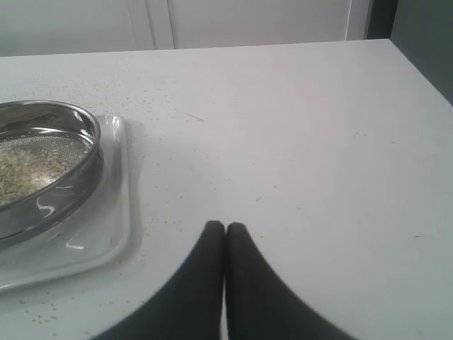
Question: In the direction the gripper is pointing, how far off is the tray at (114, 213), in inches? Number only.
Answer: 8.2

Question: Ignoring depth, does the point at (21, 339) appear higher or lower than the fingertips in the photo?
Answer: lower

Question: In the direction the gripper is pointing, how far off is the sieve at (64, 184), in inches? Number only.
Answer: 7.5

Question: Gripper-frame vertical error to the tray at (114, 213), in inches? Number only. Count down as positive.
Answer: +4.1

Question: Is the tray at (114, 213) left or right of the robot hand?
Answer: left

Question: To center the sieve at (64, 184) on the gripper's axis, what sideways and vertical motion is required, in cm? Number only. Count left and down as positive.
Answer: (+14.3, +6.3)

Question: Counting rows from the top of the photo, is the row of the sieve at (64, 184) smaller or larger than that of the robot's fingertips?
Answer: smaller

